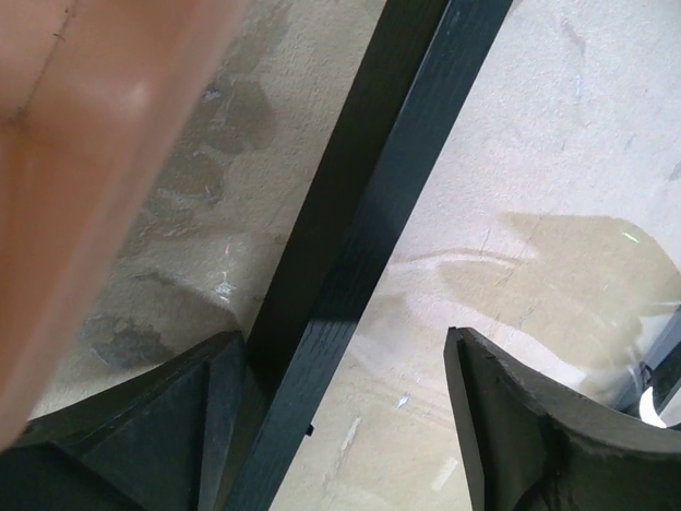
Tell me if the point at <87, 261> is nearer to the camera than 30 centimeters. Yes.
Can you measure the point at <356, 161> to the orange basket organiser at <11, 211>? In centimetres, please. 8.1 centimeters
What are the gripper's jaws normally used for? They are used to grasp and hold objects.
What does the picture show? A close view of a long black bar between dark gripper fingers, over a pale, stained surface with an orange plastic item at the left.
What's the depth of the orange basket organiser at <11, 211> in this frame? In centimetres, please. Somewhere near 10.5 centimeters.
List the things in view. Black bar, gripper fingers, orange plastic item, pale stained surface.
